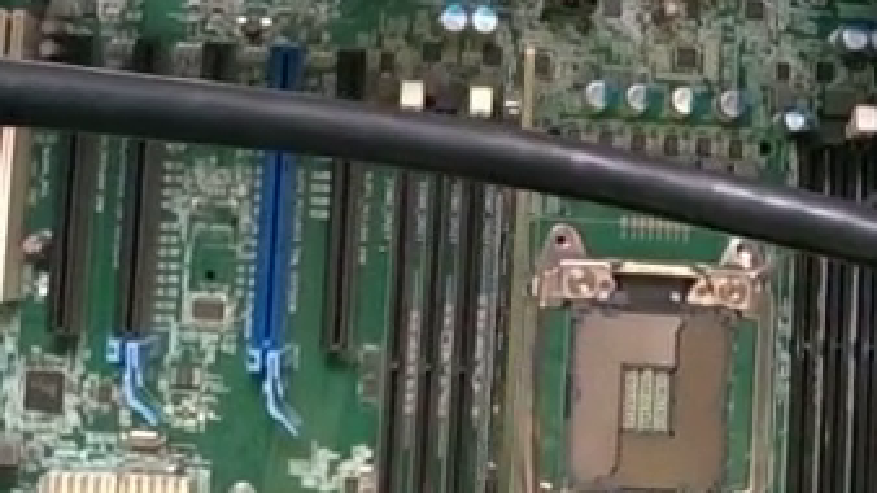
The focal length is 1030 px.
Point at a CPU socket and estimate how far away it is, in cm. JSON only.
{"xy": [644, 393], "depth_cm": 31.4}
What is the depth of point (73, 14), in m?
0.315
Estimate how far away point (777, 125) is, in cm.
32.0
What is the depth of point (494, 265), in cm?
31.4
